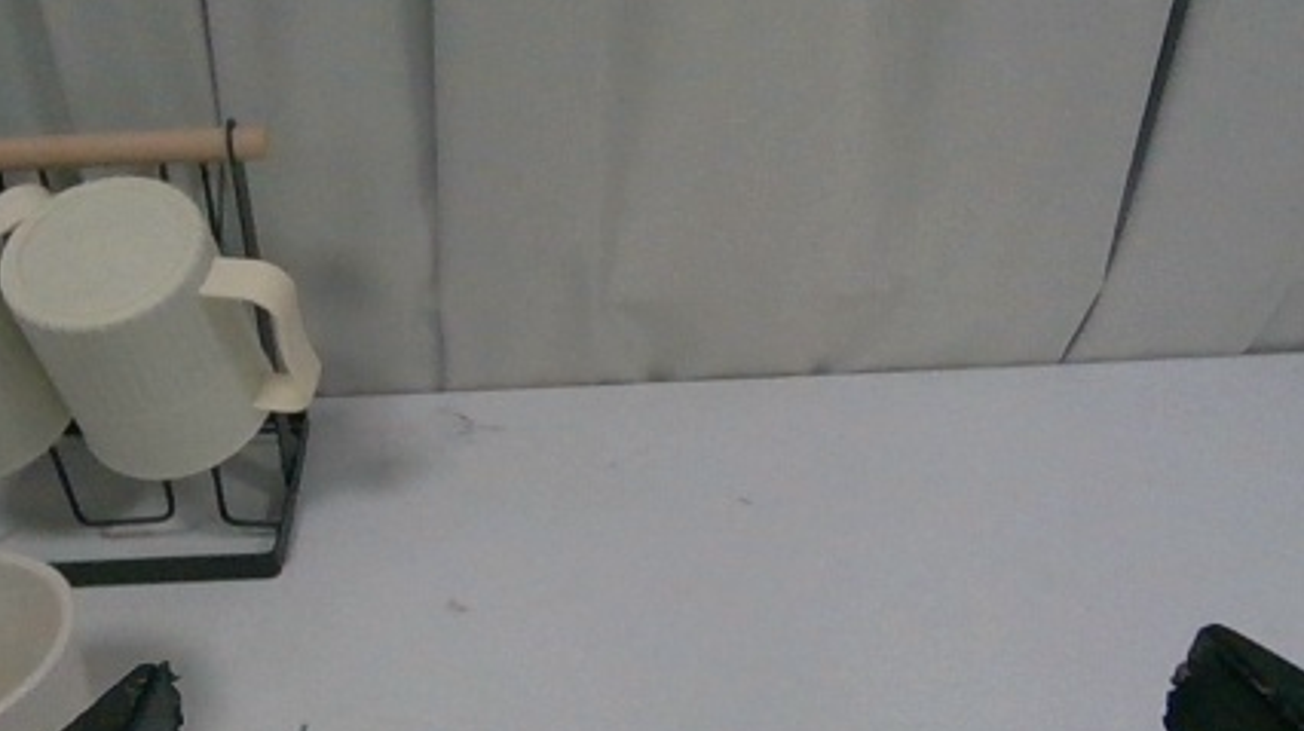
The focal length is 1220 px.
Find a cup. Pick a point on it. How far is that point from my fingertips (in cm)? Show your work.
Where the fingertips would meet: pixel (624, 670), depth: about 10.0 cm
Cup: pixel (120, 289), depth: about 42.2 cm
Ahead = object depth - fingertip depth = 42.2 - 10.0 = 32.2 cm
Right of the fingertips: about -14.9 cm
Down from the fingertips: about -6.0 cm
Total distance = sqrt(ahead^2 + right^2 + down^2) = sqrt(32.2^2 + (-14.9)^2 + (-6.0)^2) = 36.0 cm
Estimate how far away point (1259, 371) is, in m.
0.659
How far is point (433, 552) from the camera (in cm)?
53.6
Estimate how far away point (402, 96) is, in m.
0.544
